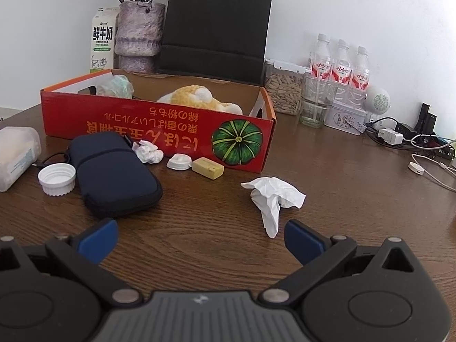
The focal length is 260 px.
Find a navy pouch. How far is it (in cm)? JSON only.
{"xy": [113, 175], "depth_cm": 21.5}
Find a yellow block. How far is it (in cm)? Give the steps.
Pixel: (208, 168)
Edge pixels: (192, 161), (222, 174)
Size in pixels = √((222 − 192)² + (174 − 161)²) = 33 px
Real size ≈ 3.7 cm
Distance = focal length × real size ÷ size in pixels = 260 × 3.7 ÷ 33 = 29.2 cm
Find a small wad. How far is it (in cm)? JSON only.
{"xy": [150, 151], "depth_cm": 28.8}
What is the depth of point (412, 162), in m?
0.405
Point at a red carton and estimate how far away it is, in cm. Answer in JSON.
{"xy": [160, 132], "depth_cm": 29.8}
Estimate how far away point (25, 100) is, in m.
0.847
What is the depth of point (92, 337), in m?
0.038
